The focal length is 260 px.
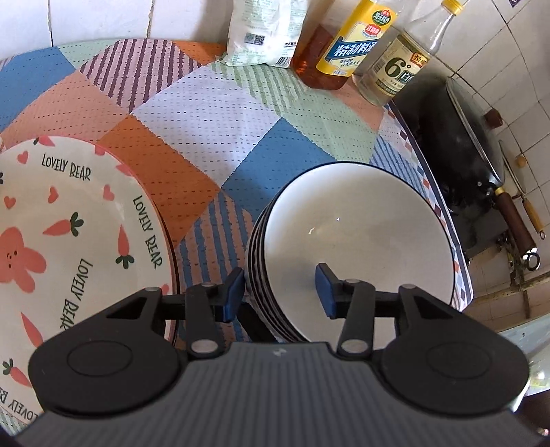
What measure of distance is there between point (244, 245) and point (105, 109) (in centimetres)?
19.8

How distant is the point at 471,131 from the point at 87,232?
0.522m

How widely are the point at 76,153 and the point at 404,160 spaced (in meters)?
0.420

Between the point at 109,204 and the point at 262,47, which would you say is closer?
the point at 109,204

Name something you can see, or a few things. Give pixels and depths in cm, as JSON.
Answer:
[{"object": "white packet", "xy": [264, 34], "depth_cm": 25.5}, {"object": "black wok", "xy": [457, 144], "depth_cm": 36.9}, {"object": "patchwork cloth", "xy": [192, 113], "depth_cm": 24.3}]

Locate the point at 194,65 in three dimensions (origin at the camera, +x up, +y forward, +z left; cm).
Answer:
(18.5, 27.3, 10.4)

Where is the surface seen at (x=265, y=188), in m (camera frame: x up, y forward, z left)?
(0.022, 0.241, 0.012)

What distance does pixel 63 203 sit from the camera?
5.41 inches

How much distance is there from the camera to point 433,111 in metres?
0.407

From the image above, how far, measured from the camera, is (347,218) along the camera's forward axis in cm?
17.1

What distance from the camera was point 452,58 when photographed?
1.259 feet

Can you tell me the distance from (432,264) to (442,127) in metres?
0.380

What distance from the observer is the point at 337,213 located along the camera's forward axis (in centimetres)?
17.0

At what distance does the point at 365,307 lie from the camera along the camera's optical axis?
0.078 metres

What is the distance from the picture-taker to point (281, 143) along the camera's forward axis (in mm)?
273

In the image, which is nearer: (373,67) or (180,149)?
(180,149)

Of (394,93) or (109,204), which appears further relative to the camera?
(394,93)

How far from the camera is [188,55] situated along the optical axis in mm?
277
